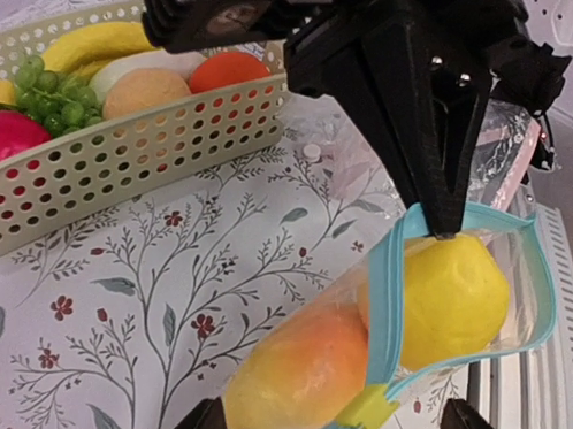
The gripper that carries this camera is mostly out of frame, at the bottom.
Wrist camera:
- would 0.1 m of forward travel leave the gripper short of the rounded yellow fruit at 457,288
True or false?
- False
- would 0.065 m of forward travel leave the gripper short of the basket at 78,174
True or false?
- True
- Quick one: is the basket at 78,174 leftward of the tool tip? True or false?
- True
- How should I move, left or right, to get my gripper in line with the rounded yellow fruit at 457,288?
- Right
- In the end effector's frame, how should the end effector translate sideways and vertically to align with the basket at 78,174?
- 0.165 m left, 0.021 m up
